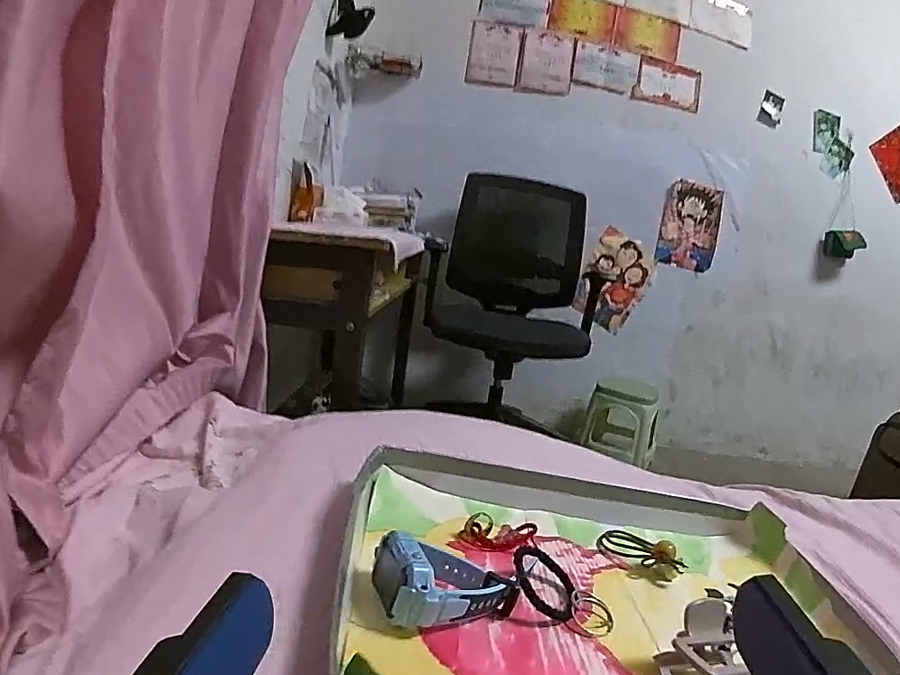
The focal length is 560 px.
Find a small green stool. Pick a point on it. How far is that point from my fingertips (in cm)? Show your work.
Where the fingertips would meet: pixel (502, 567), depth ≈ 13.1 cm
Small green stool: pixel (620, 421), depth ≈ 197.9 cm
Ahead = object depth - fingertip depth = 197.9 - 13.1 = 184.8 cm
Right of the fingertips ≈ 42.2 cm
Down from the fingertips ≈ -3.6 cm
Straight-line distance = √(ahead² + right² + down²) = √(184.8² + 42.2² + (-3.6)²) = 189.6 cm
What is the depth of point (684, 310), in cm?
213.8
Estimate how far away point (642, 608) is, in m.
0.34
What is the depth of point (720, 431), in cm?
231.0
